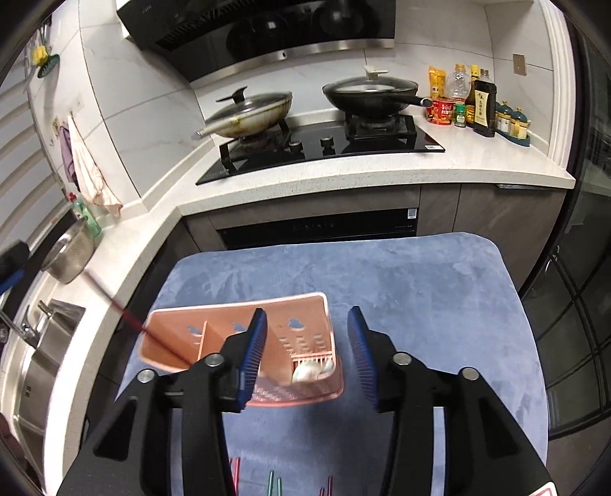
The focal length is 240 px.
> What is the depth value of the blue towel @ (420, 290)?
Somewhere near 326 mm.
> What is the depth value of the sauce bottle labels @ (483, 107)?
Somewhere near 533 mm.
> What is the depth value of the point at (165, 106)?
Somewhere near 664 mm.
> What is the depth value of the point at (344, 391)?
Somewhere near 253 mm.
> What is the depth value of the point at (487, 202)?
Somewhere near 515 mm.
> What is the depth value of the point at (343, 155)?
Somewhere near 584 mm.
